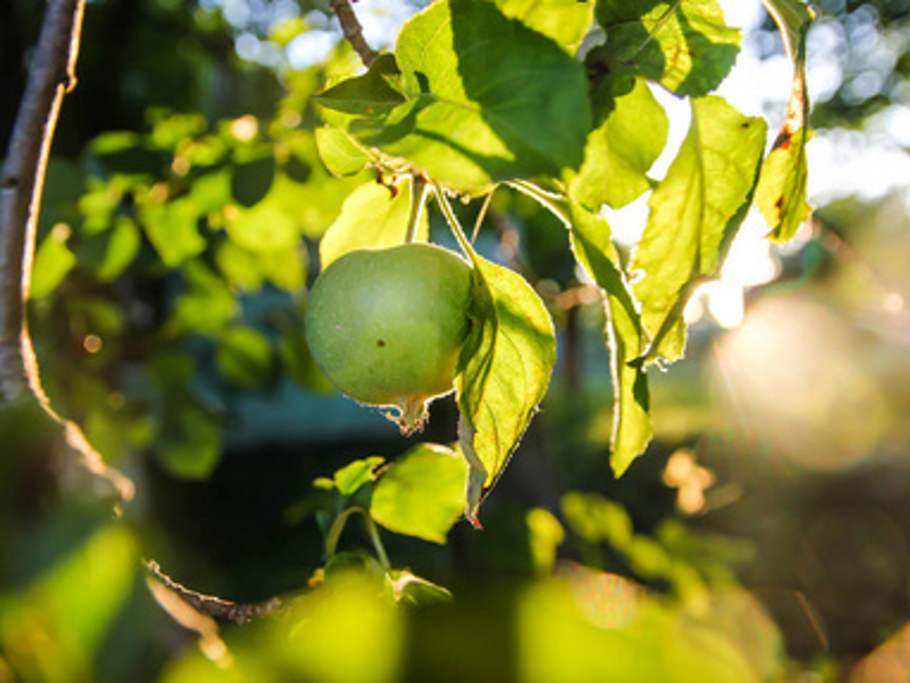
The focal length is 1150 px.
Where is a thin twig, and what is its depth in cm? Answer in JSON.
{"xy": [215, 603], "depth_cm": 33.0}
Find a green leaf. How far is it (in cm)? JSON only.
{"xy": [615, 329], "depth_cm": 32.0}
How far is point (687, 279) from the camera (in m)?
0.314
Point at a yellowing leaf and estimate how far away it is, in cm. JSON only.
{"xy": [696, 215], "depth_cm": 31.8}
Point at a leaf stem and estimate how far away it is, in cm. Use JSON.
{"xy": [453, 224], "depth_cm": 34.0}
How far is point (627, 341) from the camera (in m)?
0.318
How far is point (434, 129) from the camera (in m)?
0.285
